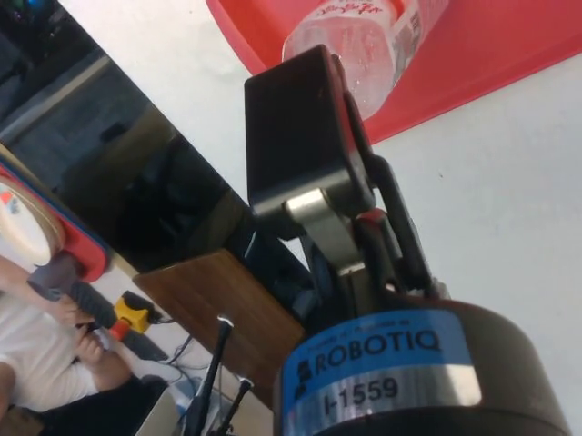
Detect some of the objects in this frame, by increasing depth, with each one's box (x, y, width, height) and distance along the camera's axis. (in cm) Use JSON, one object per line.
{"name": "clear plastic bottle", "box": [283, 0, 165, 119], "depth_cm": 30.7}
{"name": "red plastic tray", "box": [207, 0, 375, 143], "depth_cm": 44.9}
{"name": "brown wooden board", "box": [134, 250, 170, 157], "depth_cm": 113.9}
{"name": "red plastic tray", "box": [0, 157, 108, 125], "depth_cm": 125.7}

